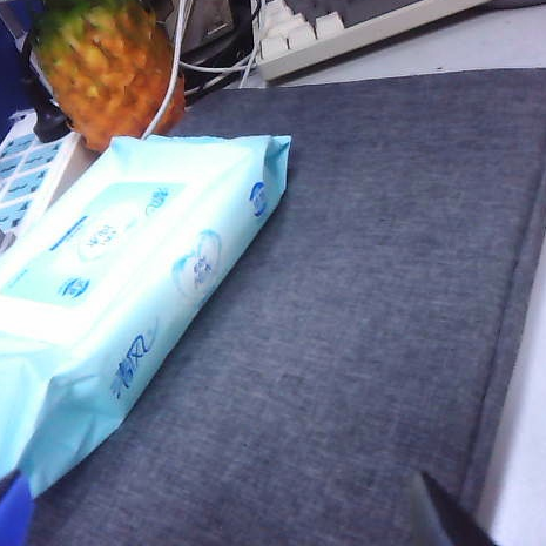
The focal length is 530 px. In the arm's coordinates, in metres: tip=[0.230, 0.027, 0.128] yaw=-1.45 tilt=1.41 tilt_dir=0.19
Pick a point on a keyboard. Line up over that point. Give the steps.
Keyboard: at (310, 22)
Where the gripper would land: below the picture
Offset right in the picture: about 0.022 m
Offset up in the picture: about 0.430 m
Picture right, in the arm's axes = (cos(yaw), sin(yaw)) = (cos(-1.45), sin(-1.45)) = (0.121, -0.993)
Picture up, in the arm's axes = (-sin(yaw), cos(yaw)) = (0.993, 0.121)
Move = offset right * picture right + offset up * picture up = 0.022 * (0.121, -0.993) + 0.430 * (0.993, 0.121) = (0.430, 0.030) m
Goal = tip + move = (0.230, 0.027) + (0.430, 0.030) = (0.660, 0.057) m
Length of the move = sqrt(0.430^2 + 0.030^2) = 0.431 m
Lined up before moving (within 0.02 m)? 0.431 >= 0.02, so no
